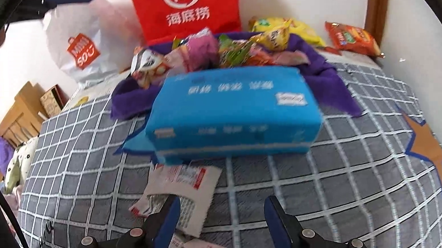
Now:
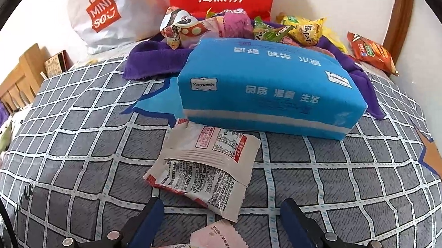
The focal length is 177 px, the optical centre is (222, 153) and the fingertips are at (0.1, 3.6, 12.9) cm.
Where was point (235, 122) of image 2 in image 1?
[202, 154]
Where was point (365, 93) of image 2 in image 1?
[336, 94]
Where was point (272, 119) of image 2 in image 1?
[232, 147]
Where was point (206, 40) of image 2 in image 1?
[168, 80]
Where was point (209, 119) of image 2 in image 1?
[181, 154]
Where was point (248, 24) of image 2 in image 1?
[212, 46]
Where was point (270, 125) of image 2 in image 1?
[234, 152]
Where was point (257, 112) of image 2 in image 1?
[217, 144]
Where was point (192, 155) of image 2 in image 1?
[164, 189]
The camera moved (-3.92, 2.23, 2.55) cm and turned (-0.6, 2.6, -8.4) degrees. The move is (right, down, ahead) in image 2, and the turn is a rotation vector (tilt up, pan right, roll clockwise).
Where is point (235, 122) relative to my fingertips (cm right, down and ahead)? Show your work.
Match in image 1: (202, 154)
Lens distortion: small
With the camera's turn undone = (202, 154) rotated by (0.6, -2.6, 8.4) degrees = (194, 149)
Parallax in x = 194 - 235 = -41 px
Pixels from centre = 194 - 222 = -28 px
Depth = (focal length * move right - pixels from centre * move ahead) / parallax = (177 * (-3.92) - (-28) * 2.55) / (-41) = (-693.84 - (-71.4)) / (-41) = -622.44 / (-41) = 15.2 cm
Right of the camera = (x - centre x) * depth / focal length = (235 - 222) * 15.2 / 177 = 1.1 cm
Down from the camera = (y - centre y) * depth / focal length = (122 - 153) * 15.2 / 177 = -2.7 cm
From the fingertips = (right, down, depth) - fingertips = (1.1, -2.7, 15.2) - (0.1, 3.6, 12.9) = (1.0, -6.3, 2.3) cm
Is that point where the fingertips would close? no
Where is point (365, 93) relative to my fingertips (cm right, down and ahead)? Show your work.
Match in image 1: (336, 94)
Lens distortion: too large to triangulate
Depth ~ 17.2 cm
Right of the camera ~ 19.6 cm
Down from the camera ~ -8.3 cm
From the fingertips = (right, down, depth) - fingertips = (19.6, -8.3, 17.2) - (0.1, 3.6, 12.9) = (19.5, -11.9, 4.3) cm
Is that point where the fingertips would close? no
